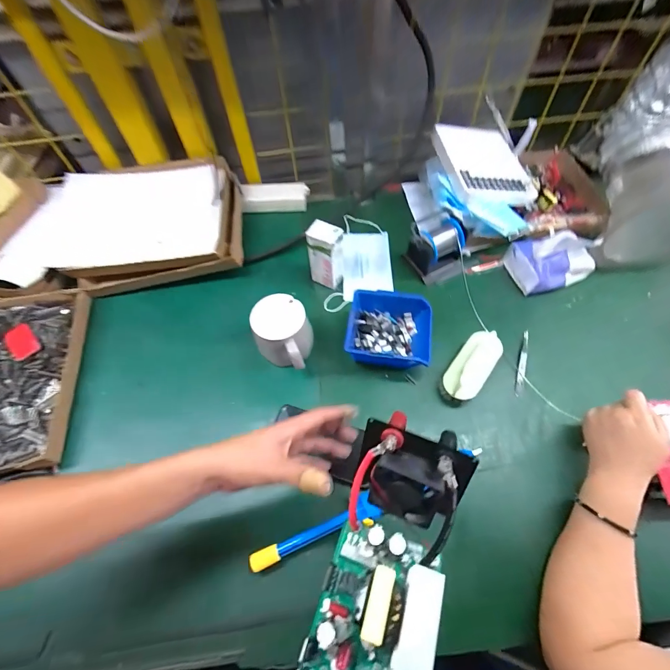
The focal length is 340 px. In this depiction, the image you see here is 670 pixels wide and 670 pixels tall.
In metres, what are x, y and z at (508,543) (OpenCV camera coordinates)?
(0.224, 0.267, 0.432)

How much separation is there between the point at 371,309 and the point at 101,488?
0.432 metres

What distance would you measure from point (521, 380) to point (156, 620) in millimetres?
599

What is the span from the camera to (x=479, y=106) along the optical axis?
771 mm

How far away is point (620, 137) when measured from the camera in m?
0.567

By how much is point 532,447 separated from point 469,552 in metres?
0.167

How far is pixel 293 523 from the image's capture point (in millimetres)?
450

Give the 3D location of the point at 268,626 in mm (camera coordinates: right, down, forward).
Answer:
(-80, 347, 403)

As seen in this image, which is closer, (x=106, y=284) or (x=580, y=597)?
(x=580, y=597)

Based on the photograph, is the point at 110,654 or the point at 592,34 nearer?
the point at 110,654

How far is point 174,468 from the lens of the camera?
33.3 centimetres

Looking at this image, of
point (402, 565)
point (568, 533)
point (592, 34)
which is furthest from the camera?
point (592, 34)

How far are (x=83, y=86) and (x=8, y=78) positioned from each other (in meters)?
0.152

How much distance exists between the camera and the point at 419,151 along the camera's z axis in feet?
2.463

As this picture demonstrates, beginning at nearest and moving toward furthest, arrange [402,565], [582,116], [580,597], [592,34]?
[402,565] < [580,597] < [592,34] < [582,116]

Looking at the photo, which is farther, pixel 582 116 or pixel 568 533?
pixel 582 116

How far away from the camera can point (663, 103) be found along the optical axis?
51.2 cm

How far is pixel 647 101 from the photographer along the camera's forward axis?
0.527 meters

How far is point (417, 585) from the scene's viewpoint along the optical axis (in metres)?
0.267

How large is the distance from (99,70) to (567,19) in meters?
0.842

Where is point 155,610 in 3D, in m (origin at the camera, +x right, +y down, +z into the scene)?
(-0.225, 0.346, 0.425)

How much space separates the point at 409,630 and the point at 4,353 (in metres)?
0.724

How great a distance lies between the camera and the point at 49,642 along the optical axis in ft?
1.373
